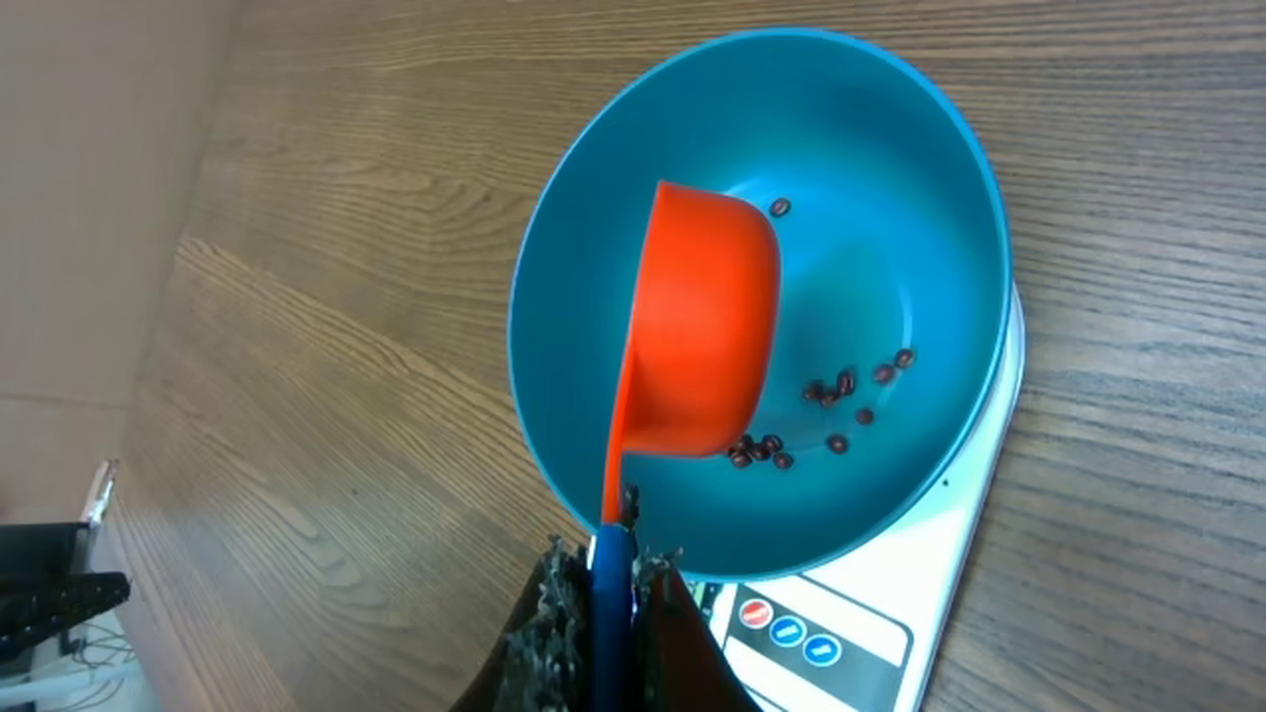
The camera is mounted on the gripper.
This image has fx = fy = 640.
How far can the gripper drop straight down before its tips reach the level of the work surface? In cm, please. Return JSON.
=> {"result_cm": 18.8}
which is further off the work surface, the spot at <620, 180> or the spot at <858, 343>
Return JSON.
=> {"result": "spot at <620, 180>"}
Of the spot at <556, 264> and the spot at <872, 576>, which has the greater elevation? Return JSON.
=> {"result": "spot at <556, 264>"}
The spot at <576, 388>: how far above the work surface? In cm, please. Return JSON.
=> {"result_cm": 7.6}
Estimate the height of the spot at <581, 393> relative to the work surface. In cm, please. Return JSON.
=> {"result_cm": 7.5}
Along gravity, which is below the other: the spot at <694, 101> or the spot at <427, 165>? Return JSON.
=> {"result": "spot at <427, 165>"}
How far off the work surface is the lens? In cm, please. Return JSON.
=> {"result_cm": 26.8}
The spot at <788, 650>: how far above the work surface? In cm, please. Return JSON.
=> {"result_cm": 1.8}
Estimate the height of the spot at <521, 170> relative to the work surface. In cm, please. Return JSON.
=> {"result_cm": 0.0}
